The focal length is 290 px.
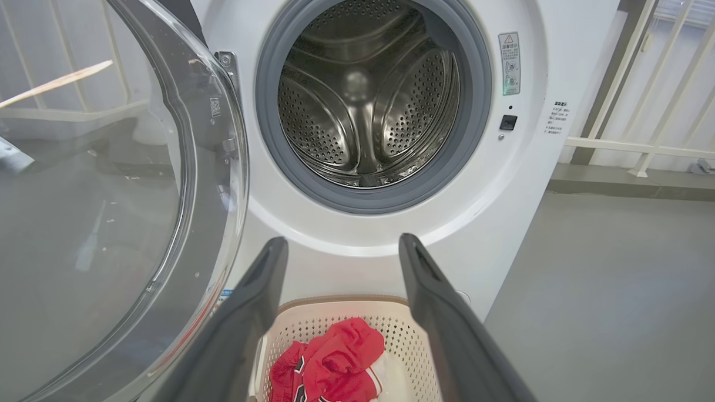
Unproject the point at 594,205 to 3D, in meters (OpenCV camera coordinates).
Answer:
(0.985, 0.019, 1.233)

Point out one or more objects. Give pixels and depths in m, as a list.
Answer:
- basket (329, 323): 0.555 m
- drum (364, 100): 0.662 m

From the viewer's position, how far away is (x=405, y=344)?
1.835ft

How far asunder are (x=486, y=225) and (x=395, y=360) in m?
0.31

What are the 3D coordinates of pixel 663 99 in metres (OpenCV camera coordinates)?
(1.264, -0.421, 1.179)

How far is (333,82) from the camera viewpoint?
0.63 m

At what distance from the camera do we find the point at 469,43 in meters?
0.37

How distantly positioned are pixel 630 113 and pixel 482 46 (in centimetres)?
133.6

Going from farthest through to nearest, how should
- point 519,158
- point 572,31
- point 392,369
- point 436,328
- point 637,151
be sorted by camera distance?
1. point 637,151
2. point 392,369
3. point 519,158
4. point 572,31
5. point 436,328

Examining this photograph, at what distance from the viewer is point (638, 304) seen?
0.76m

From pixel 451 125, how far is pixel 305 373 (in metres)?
0.44

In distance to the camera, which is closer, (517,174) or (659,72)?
(517,174)

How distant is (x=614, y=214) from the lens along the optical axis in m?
1.17

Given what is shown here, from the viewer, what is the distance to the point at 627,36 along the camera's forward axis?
107.5 centimetres

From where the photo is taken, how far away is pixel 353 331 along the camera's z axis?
0.52 meters

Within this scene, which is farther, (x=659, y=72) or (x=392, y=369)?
(x=659, y=72)

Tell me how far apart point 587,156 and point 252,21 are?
1606 mm

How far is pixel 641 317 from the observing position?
2.367 ft
